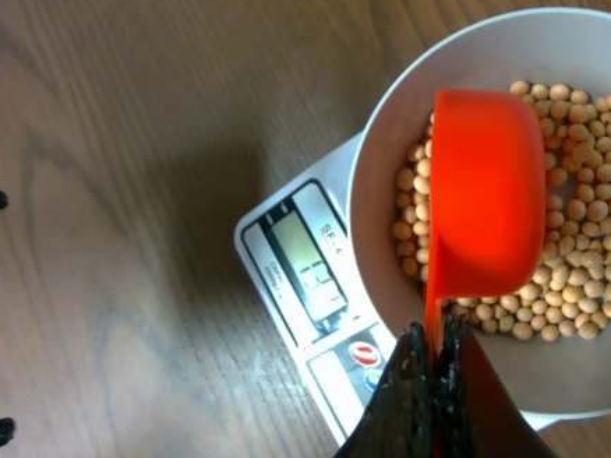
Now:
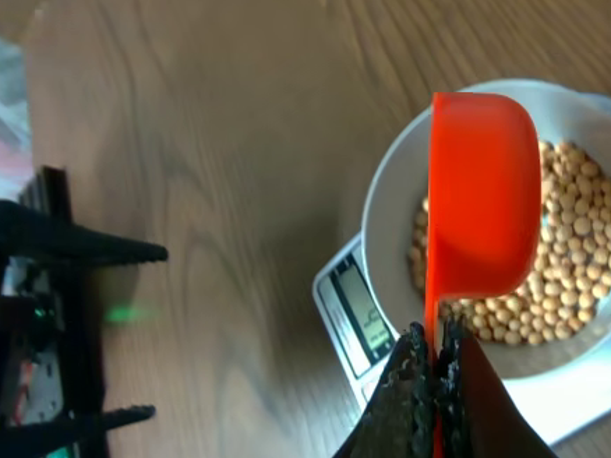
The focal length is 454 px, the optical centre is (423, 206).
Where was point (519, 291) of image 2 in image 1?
[534, 279]
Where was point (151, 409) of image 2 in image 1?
[4, 424]
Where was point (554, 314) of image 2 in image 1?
[574, 307]
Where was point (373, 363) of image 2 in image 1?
[323, 334]
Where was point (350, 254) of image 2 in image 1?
[290, 199]
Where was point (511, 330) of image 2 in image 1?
[520, 321]
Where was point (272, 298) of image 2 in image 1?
[170, 238]
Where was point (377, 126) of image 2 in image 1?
[319, 20]
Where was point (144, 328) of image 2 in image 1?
out of view
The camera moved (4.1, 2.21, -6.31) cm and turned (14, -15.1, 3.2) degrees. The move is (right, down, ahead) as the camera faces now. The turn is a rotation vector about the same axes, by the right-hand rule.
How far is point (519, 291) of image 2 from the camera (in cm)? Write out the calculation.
Match in image 1: (534, 279)
Lens distortion: small
Corrected for the turn = (534, 279) rotated by (-14, 15.1, -3.2) degrees = (697, 405)
Shift in x = 697 - 519 = 178 px
Pixels from centre = 697 - 423 = 274 px
Depth = (focal length * move right - pixels from centre * move ahead) / shift = (454 * 4.1 - 274 * (-6.31)) / 178 = (1861.4 - (-1728.94)) / 178 = 3590.34 / 178 = 20.2 cm
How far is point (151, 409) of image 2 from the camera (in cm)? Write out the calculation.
Match in image 1: (4, 424)
Lens distortion: small
Corrected for the turn = (4, 424) rotated by (-14, 15.1, -3.2) degrees = (157, 542)
Shift in y = 542 - 409 = 133 px
Pixels from centre = 542 - 206 = 336 px
Depth = (focal length * move down - pixels from centre * move ahead) / shift = (454 * 2.21 - 336 * (-6.31)) / 133 = (1003.34 - (-2120.16)) / 133 = 3123.5 / 133 = 23.5 cm
